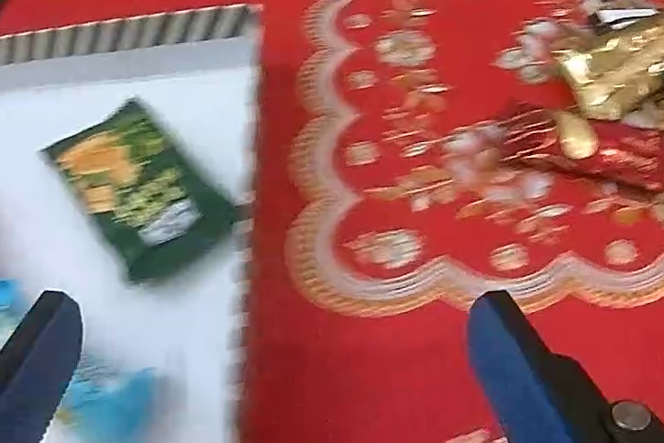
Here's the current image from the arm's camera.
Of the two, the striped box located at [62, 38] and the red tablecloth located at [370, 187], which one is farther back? striped box
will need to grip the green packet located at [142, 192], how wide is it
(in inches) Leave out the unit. 1.9
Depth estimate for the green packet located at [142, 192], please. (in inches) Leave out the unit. 8.7
